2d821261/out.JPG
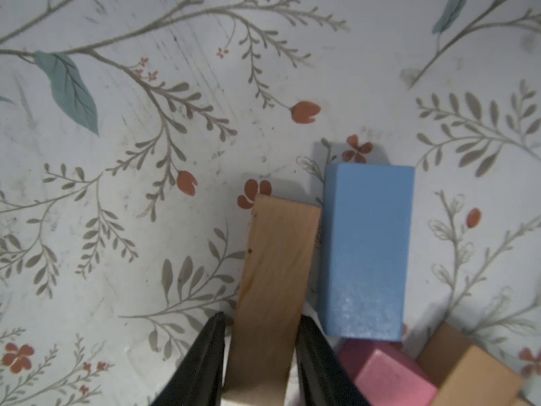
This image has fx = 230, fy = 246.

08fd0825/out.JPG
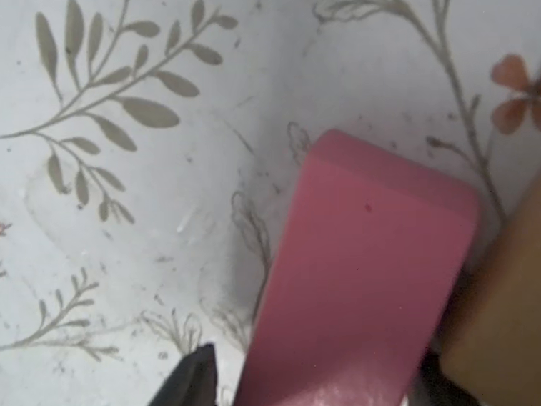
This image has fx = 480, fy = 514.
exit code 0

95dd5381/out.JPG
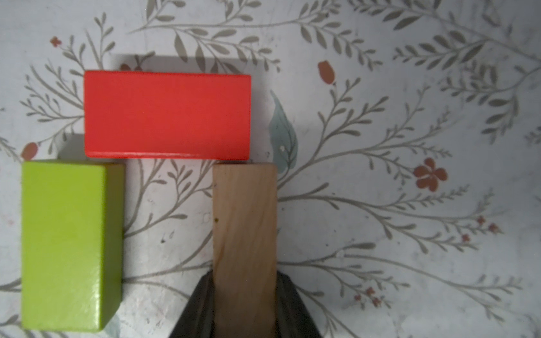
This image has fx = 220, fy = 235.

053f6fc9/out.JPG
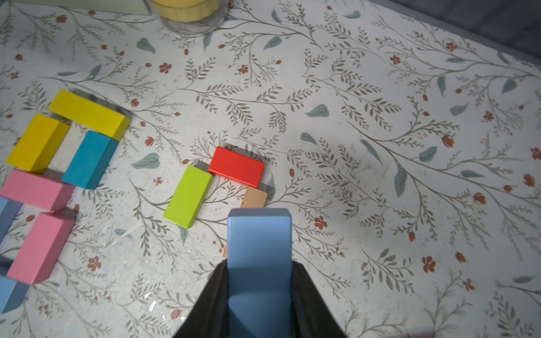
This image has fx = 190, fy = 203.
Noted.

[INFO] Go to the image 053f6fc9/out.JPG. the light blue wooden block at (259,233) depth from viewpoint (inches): 3
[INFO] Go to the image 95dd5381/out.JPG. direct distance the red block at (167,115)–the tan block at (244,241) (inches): 2
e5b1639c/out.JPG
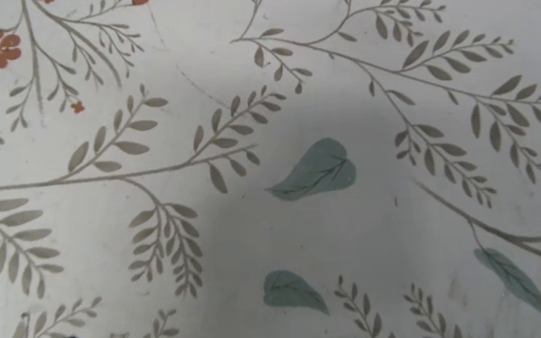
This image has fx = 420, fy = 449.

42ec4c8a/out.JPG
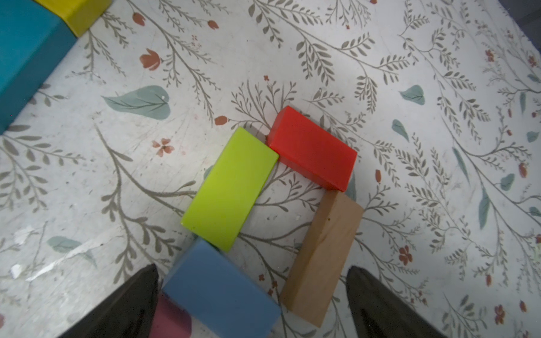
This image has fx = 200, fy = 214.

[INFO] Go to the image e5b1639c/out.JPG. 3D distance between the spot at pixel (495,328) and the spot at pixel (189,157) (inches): 5
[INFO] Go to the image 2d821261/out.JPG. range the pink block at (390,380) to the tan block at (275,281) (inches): 2
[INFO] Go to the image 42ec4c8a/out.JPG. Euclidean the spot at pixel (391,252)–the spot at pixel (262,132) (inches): 5
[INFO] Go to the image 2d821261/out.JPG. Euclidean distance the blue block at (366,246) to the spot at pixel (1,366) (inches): 7
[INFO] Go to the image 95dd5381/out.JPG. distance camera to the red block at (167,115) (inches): 3
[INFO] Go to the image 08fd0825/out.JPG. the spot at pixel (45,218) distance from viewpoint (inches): 5
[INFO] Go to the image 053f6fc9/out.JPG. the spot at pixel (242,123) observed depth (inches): 10
